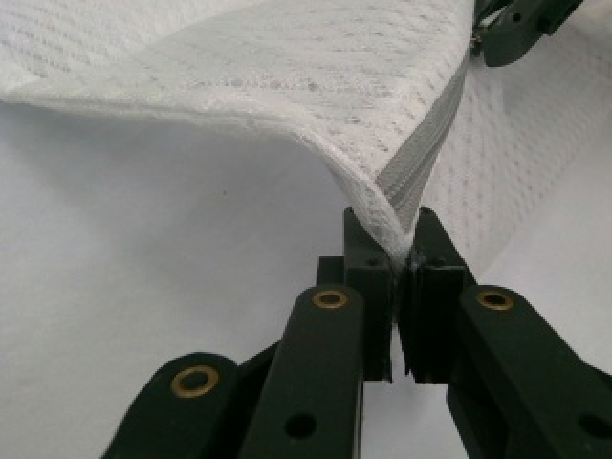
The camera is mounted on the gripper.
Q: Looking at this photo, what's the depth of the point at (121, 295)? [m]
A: ~0.121 m
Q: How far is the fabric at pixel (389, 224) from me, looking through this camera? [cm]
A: ~8.8 cm
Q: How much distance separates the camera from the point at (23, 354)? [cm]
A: ~11.1 cm
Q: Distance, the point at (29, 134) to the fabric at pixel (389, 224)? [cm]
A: ~11.0 cm
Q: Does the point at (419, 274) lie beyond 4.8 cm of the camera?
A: Yes
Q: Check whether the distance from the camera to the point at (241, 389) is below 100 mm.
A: Yes
